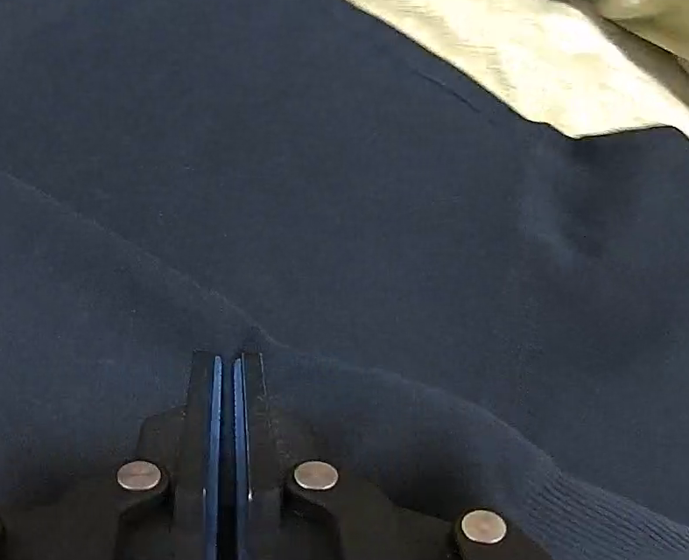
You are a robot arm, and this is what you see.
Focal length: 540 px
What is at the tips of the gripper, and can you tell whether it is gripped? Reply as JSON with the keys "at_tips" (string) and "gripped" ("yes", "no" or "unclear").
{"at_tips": "dark navy fabric", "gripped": "unclear"}
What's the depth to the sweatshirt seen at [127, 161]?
155 mm.
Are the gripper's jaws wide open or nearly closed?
Nearly closed
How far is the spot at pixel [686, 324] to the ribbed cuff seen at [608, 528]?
80 mm.
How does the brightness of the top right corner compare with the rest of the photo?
The top right corner is much brighter, while most of the rest of the photo is dark.
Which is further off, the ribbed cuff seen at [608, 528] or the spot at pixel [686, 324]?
The spot at pixel [686, 324].
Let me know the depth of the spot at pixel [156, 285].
134 mm.
